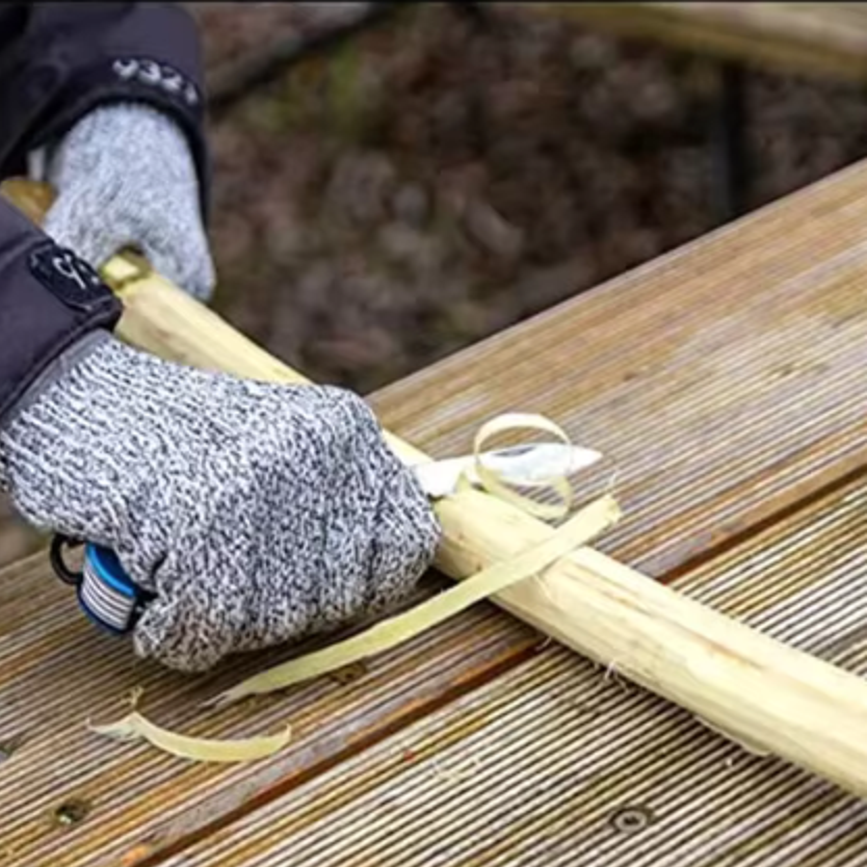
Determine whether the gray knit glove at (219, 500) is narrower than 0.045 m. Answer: no
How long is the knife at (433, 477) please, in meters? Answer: 0.186 m end to end.
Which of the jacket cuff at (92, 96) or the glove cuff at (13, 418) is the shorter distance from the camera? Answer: That's the glove cuff.
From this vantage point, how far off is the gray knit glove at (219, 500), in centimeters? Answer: The gray knit glove at (219, 500) sits about 105.8 cm away.
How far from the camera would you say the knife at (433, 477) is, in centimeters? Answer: Depth: 116.2 cm.
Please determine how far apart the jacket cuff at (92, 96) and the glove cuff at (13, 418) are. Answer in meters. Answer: roughly 0.363 m
